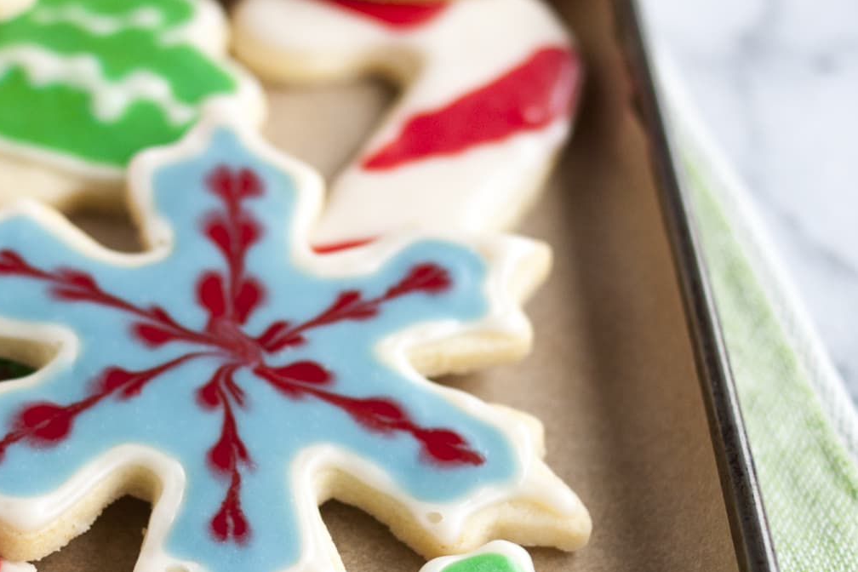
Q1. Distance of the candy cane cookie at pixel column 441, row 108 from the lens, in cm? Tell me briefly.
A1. The depth is 34.3 centimetres.

